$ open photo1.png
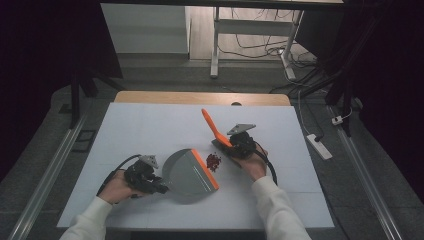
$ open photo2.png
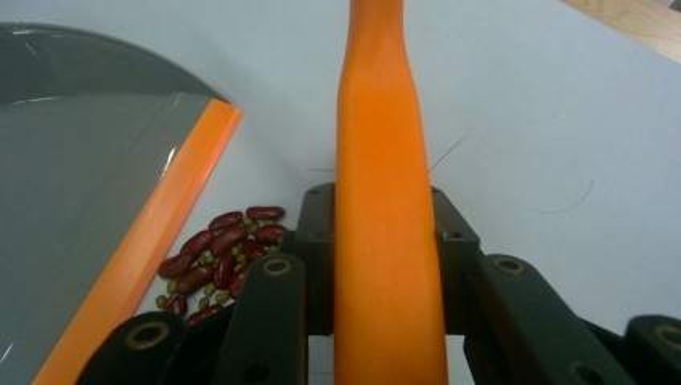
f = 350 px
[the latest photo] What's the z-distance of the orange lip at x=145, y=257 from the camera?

146 mm

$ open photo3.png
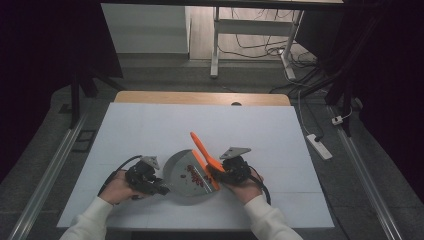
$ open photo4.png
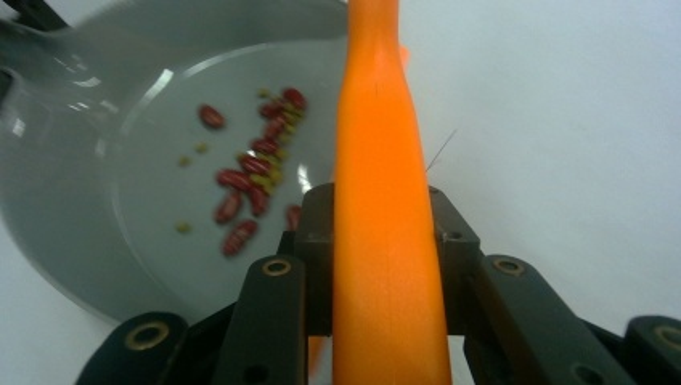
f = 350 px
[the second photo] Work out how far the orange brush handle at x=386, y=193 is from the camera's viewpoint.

83 mm

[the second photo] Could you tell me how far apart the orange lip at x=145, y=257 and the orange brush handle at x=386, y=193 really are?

115 mm

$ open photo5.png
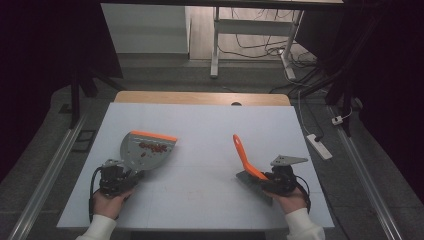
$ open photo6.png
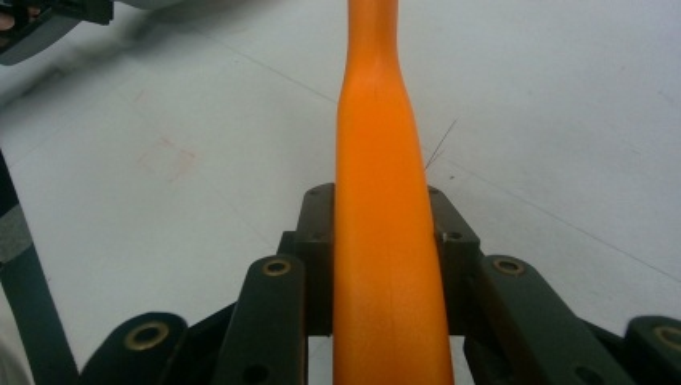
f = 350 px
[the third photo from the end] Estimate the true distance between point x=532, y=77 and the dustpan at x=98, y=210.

226 mm

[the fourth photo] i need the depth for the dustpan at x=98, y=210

158 mm

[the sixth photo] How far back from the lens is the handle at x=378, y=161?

88 mm

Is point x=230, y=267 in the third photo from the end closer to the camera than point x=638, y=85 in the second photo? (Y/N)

Y

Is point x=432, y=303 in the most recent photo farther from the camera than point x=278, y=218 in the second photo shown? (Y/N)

N

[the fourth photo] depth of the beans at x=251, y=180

165 mm

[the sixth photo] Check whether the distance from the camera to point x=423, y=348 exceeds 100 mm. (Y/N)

N

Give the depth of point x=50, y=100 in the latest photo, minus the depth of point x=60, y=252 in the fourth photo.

198 mm

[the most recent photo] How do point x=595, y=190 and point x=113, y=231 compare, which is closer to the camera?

point x=595, y=190

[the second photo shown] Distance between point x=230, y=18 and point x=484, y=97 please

165 mm

